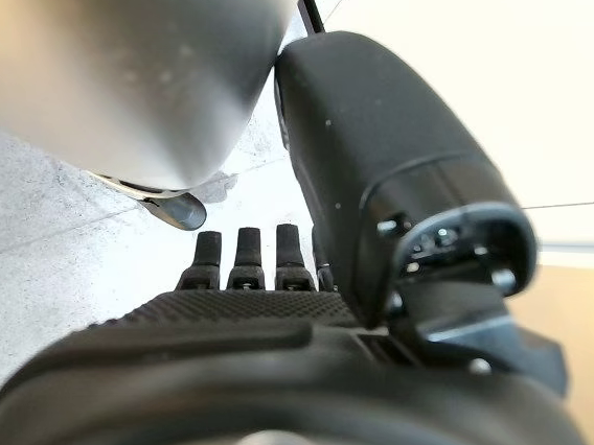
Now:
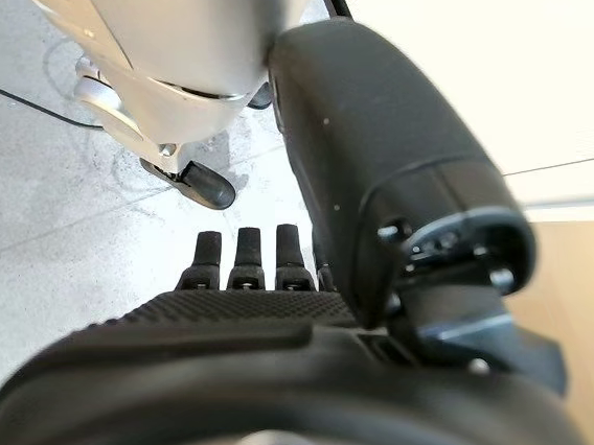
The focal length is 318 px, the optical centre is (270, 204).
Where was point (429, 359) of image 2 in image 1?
on the gripper
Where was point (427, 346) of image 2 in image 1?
on the gripper
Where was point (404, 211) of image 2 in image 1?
on the gripper
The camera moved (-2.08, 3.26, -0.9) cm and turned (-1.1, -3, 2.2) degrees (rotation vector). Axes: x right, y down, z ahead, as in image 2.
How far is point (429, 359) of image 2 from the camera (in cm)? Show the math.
In image 1: it moves with the camera, so can't triangulate
Depth by eye ≈ 5.0 cm
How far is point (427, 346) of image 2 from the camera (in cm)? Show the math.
In image 1: it moves with the camera, so can't triangulate
Depth by eye ≈ 5.0 cm
